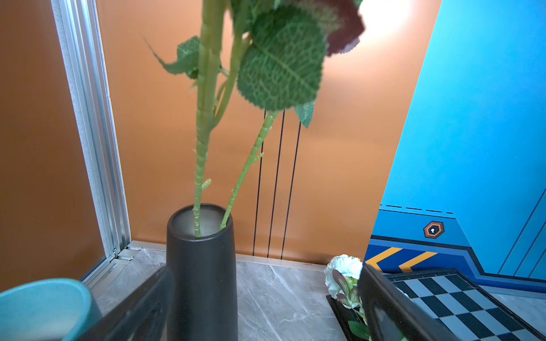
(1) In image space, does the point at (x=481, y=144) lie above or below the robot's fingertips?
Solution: The point at (x=481, y=144) appears above the robot's fingertips in the 2D image.
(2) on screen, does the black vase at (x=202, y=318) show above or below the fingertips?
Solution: In the photo, the black vase at (x=202, y=318) is below the fingertips.
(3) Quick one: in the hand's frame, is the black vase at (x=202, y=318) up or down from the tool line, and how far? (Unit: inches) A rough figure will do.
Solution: It's 6 in down.
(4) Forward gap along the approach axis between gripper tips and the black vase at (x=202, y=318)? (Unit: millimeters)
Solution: Approximately 54 mm.
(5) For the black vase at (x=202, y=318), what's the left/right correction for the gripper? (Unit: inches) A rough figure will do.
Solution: Estimate: 3 in to the left.
